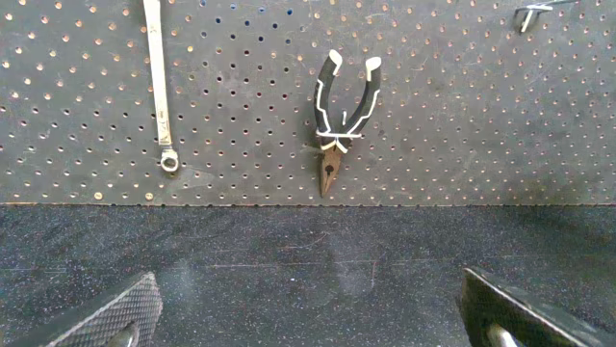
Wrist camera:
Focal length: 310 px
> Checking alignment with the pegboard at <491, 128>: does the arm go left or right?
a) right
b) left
a
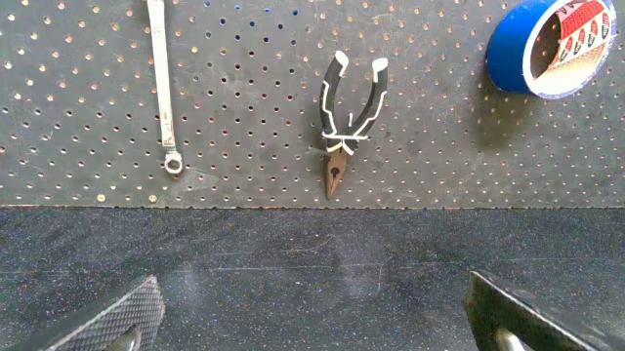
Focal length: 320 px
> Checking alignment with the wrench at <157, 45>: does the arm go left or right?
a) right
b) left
b
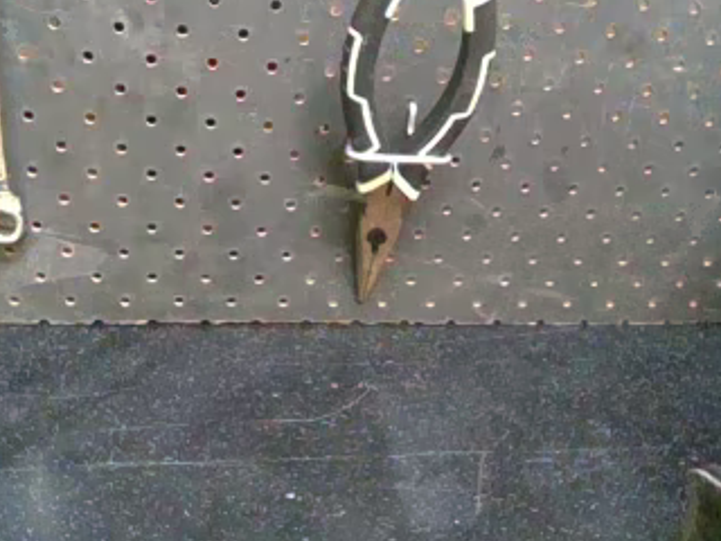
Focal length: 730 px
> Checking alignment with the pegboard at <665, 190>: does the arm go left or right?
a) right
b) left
a
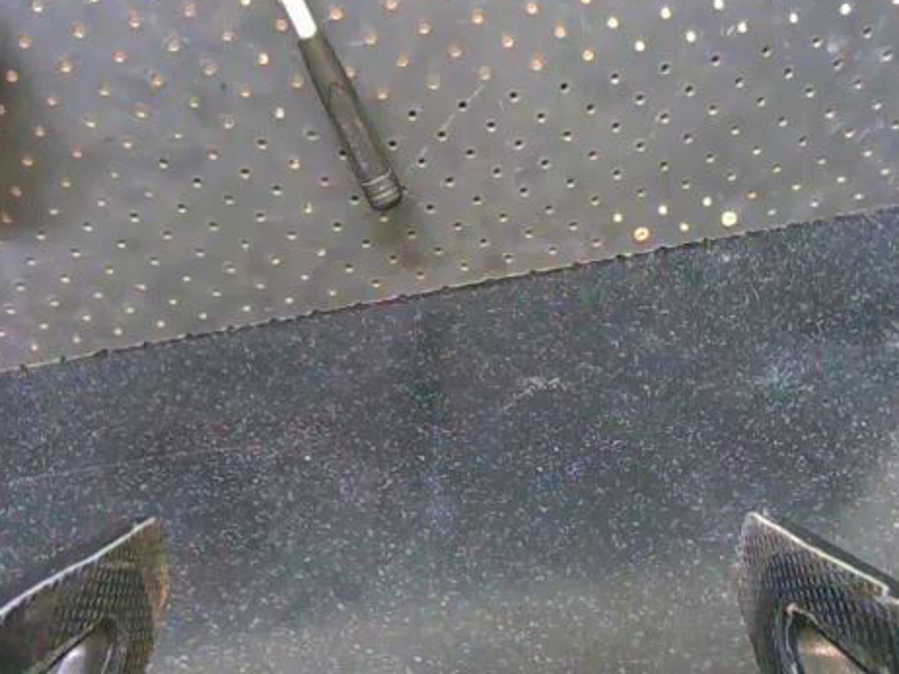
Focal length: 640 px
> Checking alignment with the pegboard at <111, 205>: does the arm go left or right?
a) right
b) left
b
